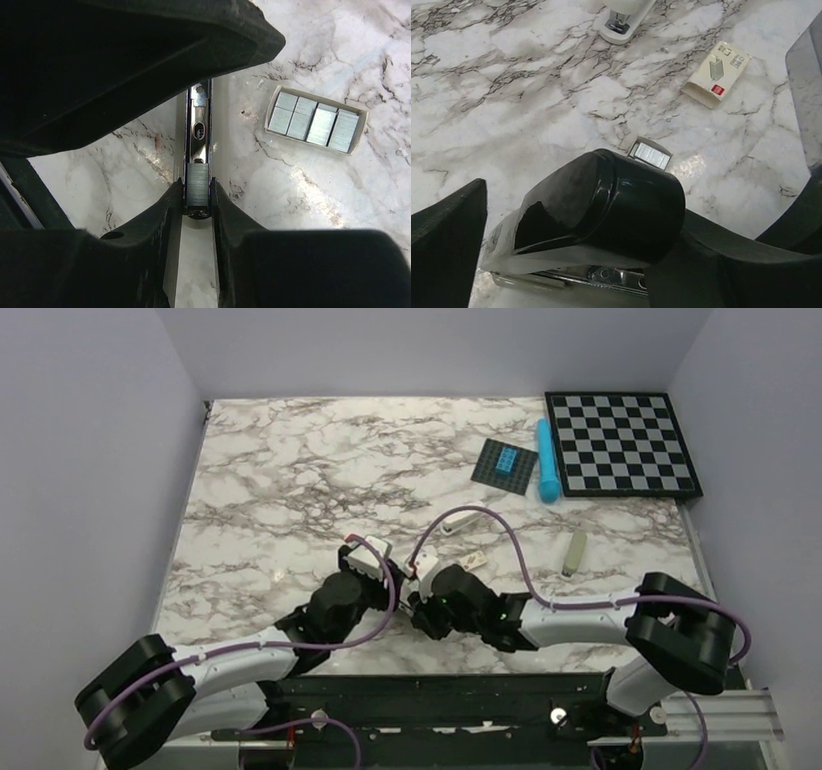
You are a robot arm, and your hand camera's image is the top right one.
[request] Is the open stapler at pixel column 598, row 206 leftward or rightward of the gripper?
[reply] Right
